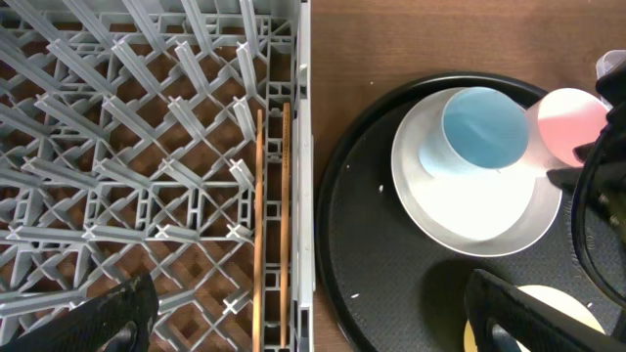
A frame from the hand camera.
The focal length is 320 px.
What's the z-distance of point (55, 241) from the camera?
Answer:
Close to 10.5in.
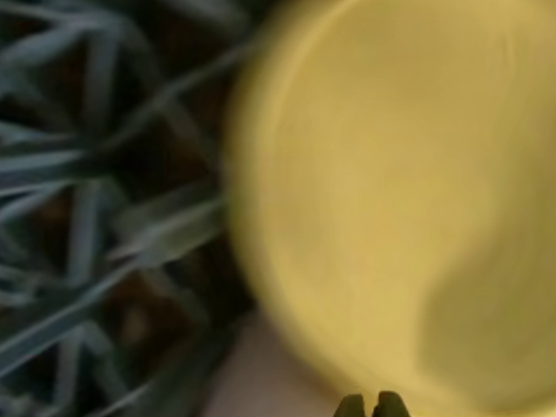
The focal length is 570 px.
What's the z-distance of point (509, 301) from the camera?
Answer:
Close to 4.2in.
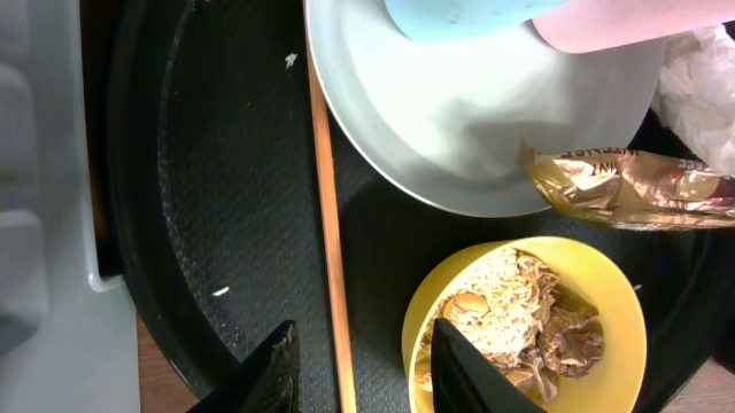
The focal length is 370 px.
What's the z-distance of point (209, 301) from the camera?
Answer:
Close to 7.0in.
